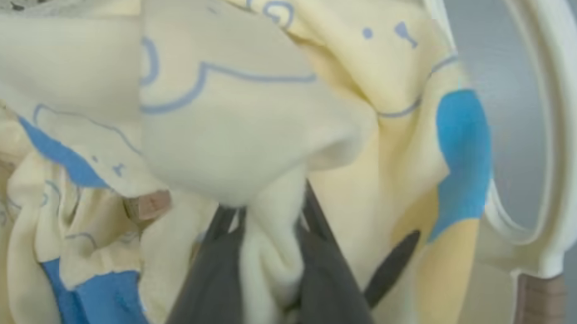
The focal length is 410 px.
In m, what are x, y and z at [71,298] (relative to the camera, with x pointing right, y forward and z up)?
(-0.110, 0.207, -0.070)

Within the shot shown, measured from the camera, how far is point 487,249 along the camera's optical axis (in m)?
0.132

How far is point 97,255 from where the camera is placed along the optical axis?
19.3cm

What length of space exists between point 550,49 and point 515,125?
0.265 meters

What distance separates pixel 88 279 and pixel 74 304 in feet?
0.088

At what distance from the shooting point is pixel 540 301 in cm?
12.1

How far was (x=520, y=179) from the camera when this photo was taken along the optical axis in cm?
33.1

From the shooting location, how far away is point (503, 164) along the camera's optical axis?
1.077ft

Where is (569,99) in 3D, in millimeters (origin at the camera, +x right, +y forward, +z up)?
(63, 92, 14)

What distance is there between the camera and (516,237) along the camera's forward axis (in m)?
0.125

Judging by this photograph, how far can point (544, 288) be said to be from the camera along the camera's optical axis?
120mm

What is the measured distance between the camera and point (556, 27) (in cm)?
8.9

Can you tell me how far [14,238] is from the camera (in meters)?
0.195

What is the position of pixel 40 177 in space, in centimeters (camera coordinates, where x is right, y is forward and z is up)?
(-12.5, 20.0, -0.8)
